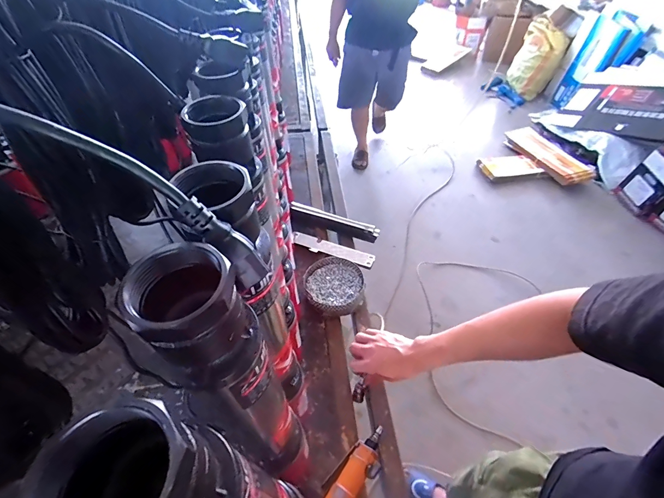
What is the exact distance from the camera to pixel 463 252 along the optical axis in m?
2.16

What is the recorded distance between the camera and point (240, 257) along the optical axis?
20.8 centimetres

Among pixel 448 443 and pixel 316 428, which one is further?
pixel 448 443

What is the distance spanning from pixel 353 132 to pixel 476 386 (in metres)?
1.87

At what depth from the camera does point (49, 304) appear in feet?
1.02

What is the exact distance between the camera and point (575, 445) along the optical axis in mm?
1286

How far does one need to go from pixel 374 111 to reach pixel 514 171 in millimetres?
1173

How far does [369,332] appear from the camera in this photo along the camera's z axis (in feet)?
2.14

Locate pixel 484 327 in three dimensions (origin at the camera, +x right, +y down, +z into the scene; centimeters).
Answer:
(22.5, 11.6, 49.4)

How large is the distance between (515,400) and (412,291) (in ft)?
2.05

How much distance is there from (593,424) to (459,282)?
2.654 feet

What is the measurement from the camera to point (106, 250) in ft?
1.21

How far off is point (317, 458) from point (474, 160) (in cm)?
252.1

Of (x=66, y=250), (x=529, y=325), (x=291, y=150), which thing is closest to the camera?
(x=66, y=250)

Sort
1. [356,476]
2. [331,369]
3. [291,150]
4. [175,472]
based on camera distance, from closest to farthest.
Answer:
[175,472], [356,476], [331,369], [291,150]

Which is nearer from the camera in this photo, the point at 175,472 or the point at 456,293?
the point at 175,472

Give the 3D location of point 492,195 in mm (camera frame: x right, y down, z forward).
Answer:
(1141, -383, 2385)

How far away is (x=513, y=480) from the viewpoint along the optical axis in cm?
53.8

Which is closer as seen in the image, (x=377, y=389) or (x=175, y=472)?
(x=175, y=472)

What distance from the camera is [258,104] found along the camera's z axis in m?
0.50

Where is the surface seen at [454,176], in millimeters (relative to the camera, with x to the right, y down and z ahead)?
(890, -528, 2444)

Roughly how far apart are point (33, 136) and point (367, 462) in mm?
594

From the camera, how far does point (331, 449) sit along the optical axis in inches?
22.88
